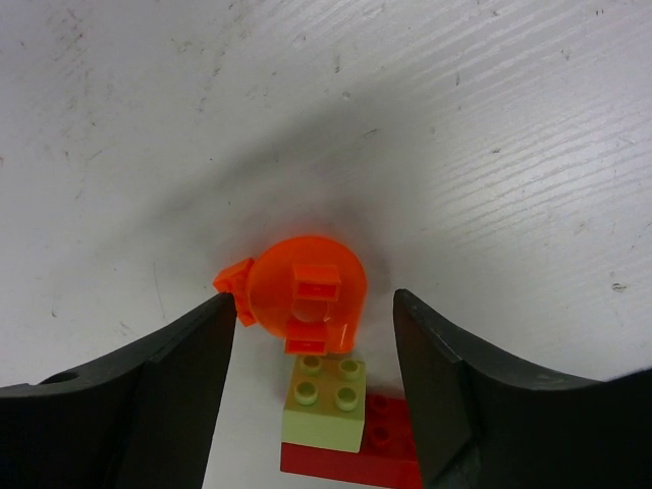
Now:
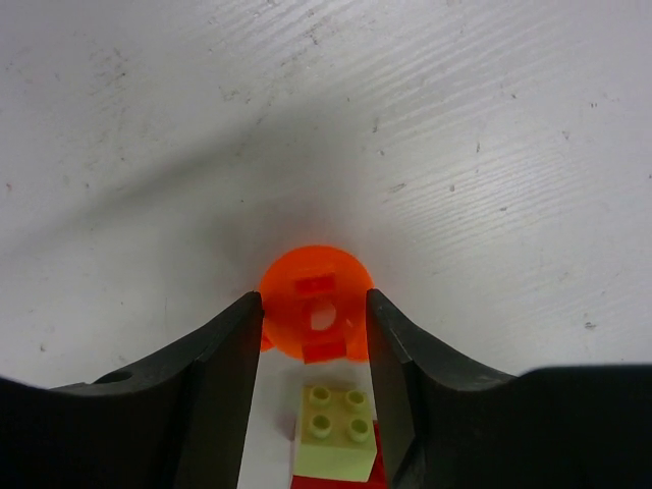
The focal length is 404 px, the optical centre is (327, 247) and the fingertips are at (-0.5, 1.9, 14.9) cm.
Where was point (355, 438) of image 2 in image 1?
[341, 406]
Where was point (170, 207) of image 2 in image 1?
[144, 172]
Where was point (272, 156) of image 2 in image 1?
[234, 109]
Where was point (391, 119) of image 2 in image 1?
[354, 56]
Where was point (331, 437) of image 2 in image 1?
[316, 404]
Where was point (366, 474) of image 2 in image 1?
[356, 445]
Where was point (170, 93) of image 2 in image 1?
[126, 51]
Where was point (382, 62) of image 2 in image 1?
out of view
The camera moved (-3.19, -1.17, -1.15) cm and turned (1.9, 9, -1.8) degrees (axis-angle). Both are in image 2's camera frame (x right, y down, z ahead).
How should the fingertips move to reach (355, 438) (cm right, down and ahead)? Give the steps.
Same point in image 1: (341, 406)
Lens distortion: small
Corrected for the turn = (341, 406) rotated by (-1.9, -9, 1.8) degrees = (272, 422)
Parallax in x = 272 − 355 = -83 px
Pixels from centre = 272 − 327 = -55 px
Depth = (focal length × move right − pixels from centre × move ahead) ÷ parallax = (404 × (-3.19) − (-55) × (-1.15)) ÷ (-83) = (-1288.76 − 63.25) ÷ (-83) = -1352.01 ÷ (-83) = 16.3 cm
Right of the camera = (x − centre x) × depth ÷ focal length = (355 − 327) × 16.3 ÷ 404 = 1.1 cm
Down from the camera = (y − centre y) × depth ÷ focal length = (438 − 247) × 16.3 ÷ 404 = 7.7 cm
From the fingertips = (right, down, depth) − fingertips = (1.1, 7.7, 16.3) − (-0.5, 1.9, 14.9) = (1.6, 5.8, 1.4) cm
Between the fingers? no
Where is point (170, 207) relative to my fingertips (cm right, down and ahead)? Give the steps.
Same point in image 1: (144, 172)
Lens distortion: small
Corrected for the turn = (144, 172) rotated by (-1.9, -9, 1.8) degrees = (65, 172)
Parallax in x = 65 − 170 = -105 px
Pixels from centre = 65 − 327 = -262 px
Depth = (focal length × move right − pixels from centre × move ahead) ÷ parallax = (404 × (-3.19) − (-262) × (-1.15)) ÷ (-105) = (-1288.76 − 301.3) ÷ (-105) = -1590.06 ÷ (-105) = 15.1 cm
Right of the camera = (x − centre x) × depth ÷ focal length = (170 − 327) × 15.1 ÷ 404 = -5.9 cm
Down from the camera = (y − centre y) × depth ÷ focal length = (207 − 247) × 15.1 ÷ 404 = -1.5 cm
From the fingertips = (right, down, depth) − fingertips = (-5.9, -1.5, 15.1) − (-0.5, 1.9, 14.9) = (-5.4, -3.4, 0.2) cm
Between the fingers? no
